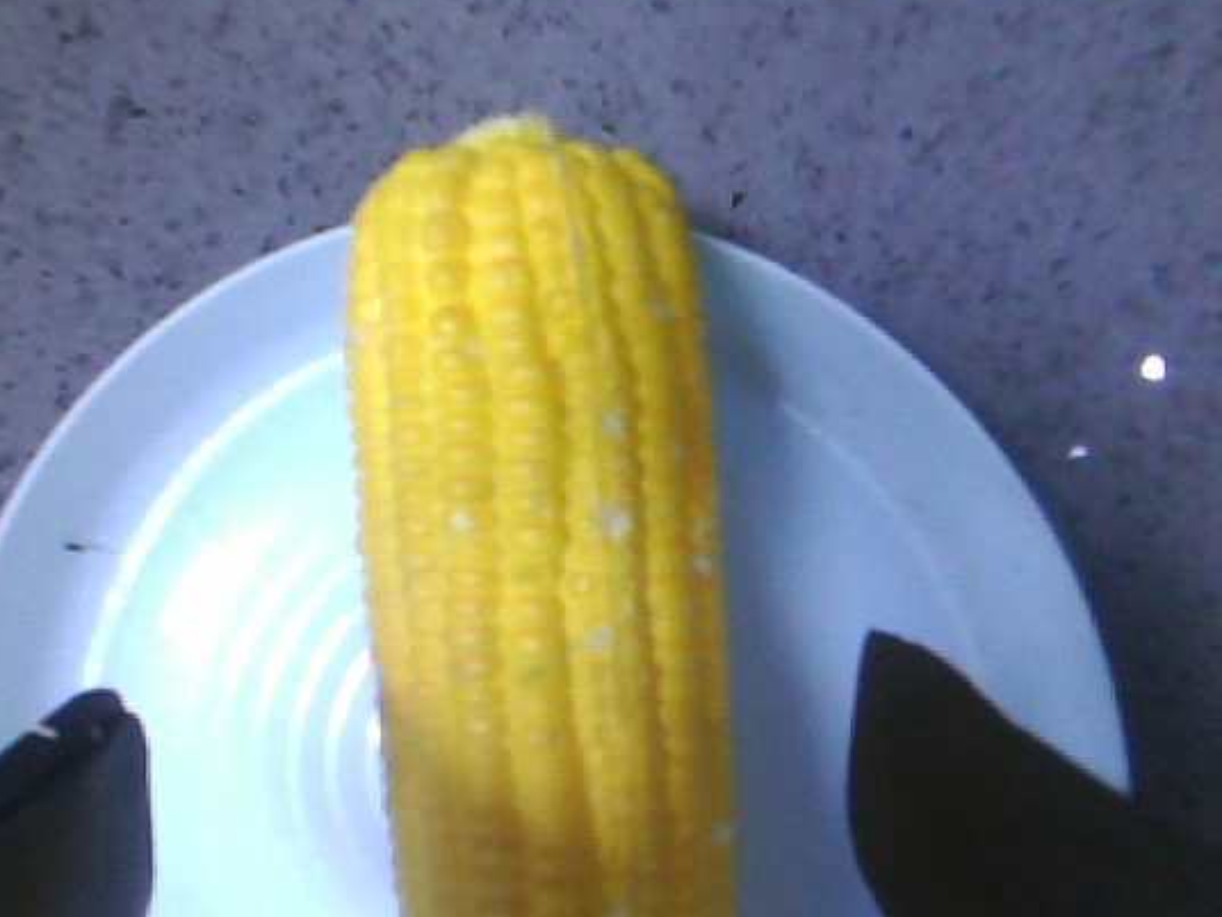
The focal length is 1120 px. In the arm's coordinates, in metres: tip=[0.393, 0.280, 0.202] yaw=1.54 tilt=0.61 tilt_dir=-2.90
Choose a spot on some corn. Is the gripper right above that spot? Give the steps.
Corn: at (539, 575)
Where the gripper would land: (550, 754)
Gap right in the picture ≈ 0.000 m
Gap up in the picture ≈ 0.022 m
Picture right, in the arm's axes = (cos(yaw), sin(yaw)) = (cos(1.54), sin(1.54)) = (0.031, 1.000)
Picture up, in the arm's axes = (-sin(yaw), cos(yaw)) = (-1.000, 0.031)
Move = gap right × picture right + gap up × picture up = 0.000 × (0.031, 1.000) + 0.022 × (-1.000, 0.031) = (-0.022, 0.001) m
Target = tip + move = (0.393, 0.280) + (-0.022, 0.001) = (0.371, 0.281) m
Length of the move = √((-0.022)² + 0.001²) = 0.022 m
Lined up (within 0.02 m)? 0.022 ≥ 0.02, so no
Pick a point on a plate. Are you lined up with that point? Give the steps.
Plate: at (174, 575)
Where the gripper would land: (550, 754)
Gap right in the picture ≈ -0.074 m
Gap up in the picture ≈ 0.031 m
Picture right, in the arm's axes = (cos(yaw), sin(yaw)) = (cos(1.54), sin(1.54)) = (0.031, 1.000)
Picture up, in the arm's axes = (-sin(yaw), cos(yaw)) = (-1.000, 0.031)
Move = gap right × picture right + gap up × picture up = -0.074 × (0.031, 1.000) + 0.031 × (-1.000, 0.031) = (-0.033, -0.073) m
Target = tip + move = (0.393, 0.280) + (-0.033, -0.073) = (0.360, 0.207) m
Length of the move = √((-0.033)² + (-0.073)²) = 0.080 m
Lined up (within 0.02 m)? 0.080 ≥ 0.02, so no
